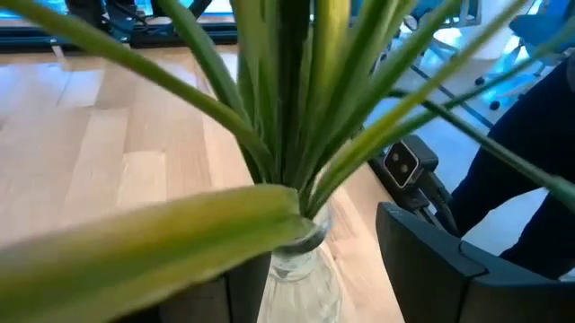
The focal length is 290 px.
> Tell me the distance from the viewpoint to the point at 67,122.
36.8cm, roughly.
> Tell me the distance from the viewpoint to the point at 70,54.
50.5cm, roughly.
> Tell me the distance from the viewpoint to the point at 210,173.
32.4cm, roughly.
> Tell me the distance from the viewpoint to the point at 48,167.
31.0cm, roughly.
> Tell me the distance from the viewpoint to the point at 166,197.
29.3cm, roughly.
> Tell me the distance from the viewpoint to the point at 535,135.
58.5cm, roughly.
